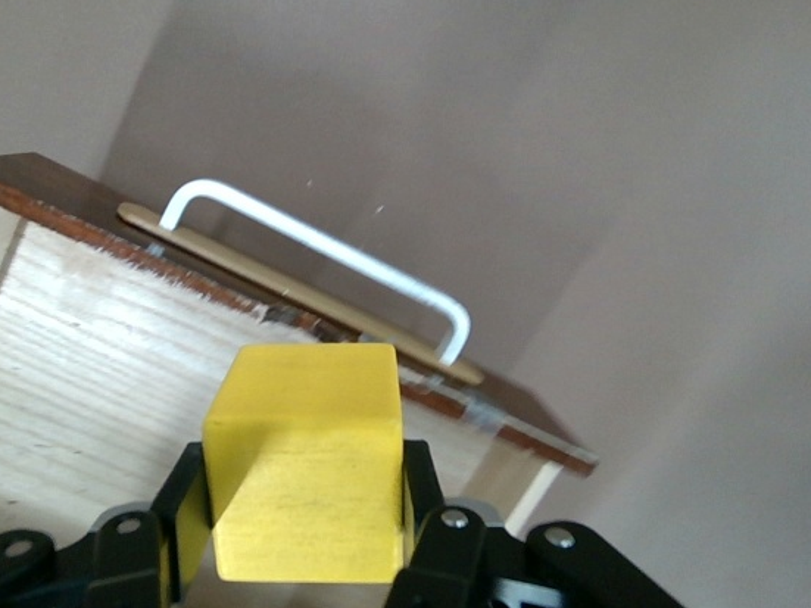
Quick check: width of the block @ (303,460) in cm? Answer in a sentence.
That'd be about 4.9 centimeters.
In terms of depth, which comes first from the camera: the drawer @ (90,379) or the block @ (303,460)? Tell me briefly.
the block
